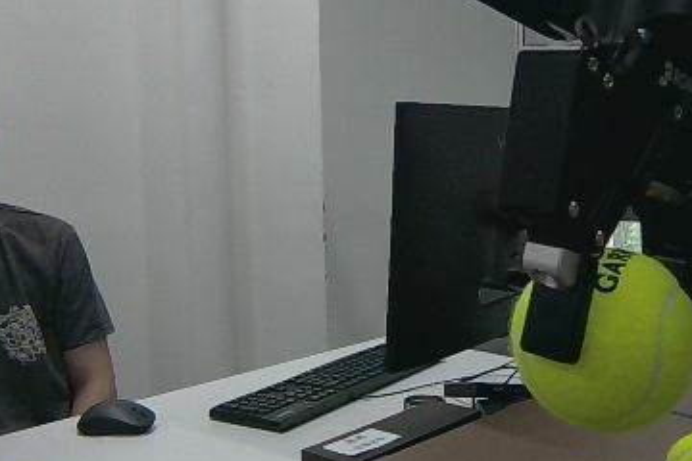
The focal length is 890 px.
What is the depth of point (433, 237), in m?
1.070
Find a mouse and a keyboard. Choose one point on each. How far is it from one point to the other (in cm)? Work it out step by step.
Mouse: pixel (114, 417), depth ~ 123.8 cm
Keyboard: pixel (323, 388), depth ~ 138.8 cm
Gap across the image ~ 27.0 cm
Depth gap = 138.8 - 123.8 = 15.0 cm
Straight-line distance = sqrt(gap across the image**2 + depth gap**2) = sqrt(27.0**2 + 15.0**2) = 30.9 cm
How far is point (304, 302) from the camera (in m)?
2.458
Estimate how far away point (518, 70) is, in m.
0.296
